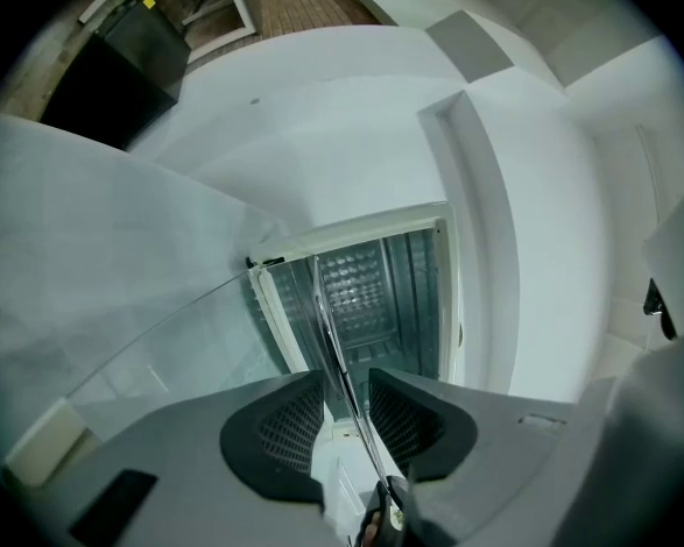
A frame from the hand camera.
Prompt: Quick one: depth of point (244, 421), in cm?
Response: That's 4.7 cm.

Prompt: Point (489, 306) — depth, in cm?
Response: Roughly 56.5 cm from the viewpoint.

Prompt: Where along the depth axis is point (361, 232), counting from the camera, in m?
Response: Somewhere near 0.199 m.

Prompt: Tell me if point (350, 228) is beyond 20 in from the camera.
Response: nope

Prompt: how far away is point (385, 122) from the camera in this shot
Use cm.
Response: 53.2 cm from the camera.

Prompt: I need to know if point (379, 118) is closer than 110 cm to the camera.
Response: yep

